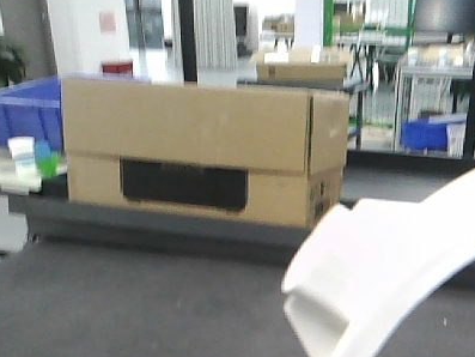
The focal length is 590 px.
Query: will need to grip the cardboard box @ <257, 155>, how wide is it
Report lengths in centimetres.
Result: 22.7
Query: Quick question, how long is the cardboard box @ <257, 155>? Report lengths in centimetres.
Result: 53.1
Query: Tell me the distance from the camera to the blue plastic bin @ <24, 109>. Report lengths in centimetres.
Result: 175.8
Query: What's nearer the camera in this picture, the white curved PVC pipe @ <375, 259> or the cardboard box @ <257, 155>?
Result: white curved PVC pipe
